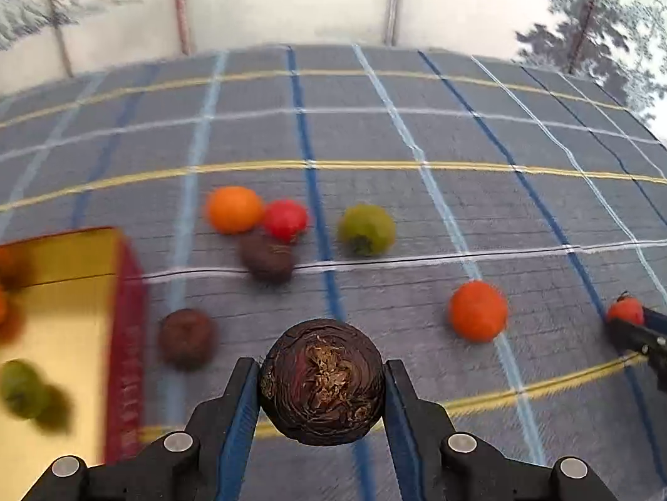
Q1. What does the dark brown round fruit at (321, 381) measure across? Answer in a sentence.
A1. I'd put it at 1.4 inches.

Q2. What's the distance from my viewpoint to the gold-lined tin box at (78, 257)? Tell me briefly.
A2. Roughly 9.0 inches.

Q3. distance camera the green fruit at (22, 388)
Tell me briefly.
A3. Looks like 6.4 inches.

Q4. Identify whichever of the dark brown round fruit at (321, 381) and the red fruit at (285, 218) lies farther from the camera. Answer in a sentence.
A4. The farther one is the red fruit.

